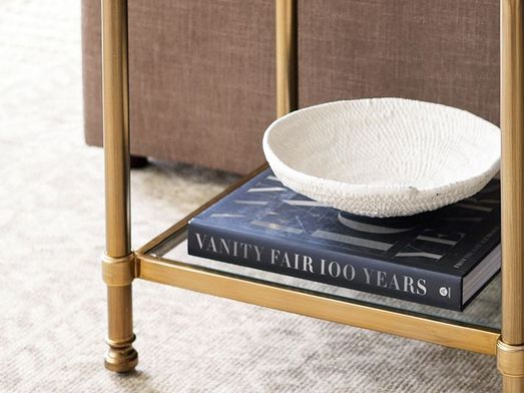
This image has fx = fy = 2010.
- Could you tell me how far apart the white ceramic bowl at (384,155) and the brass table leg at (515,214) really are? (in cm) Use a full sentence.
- The Euclidean distance from the white ceramic bowl at (384,155) to the brass table leg at (515,214) measures 44.6 centimeters.
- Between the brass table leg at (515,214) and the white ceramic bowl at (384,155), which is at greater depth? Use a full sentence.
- When the brass table leg at (515,214) and the white ceramic bowl at (384,155) are compared by camera distance, the farther is the white ceramic bowl.
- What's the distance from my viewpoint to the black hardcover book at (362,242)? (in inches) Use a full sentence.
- The range from the camera to the black hardcover book at (362,242) is 100.4 inches.
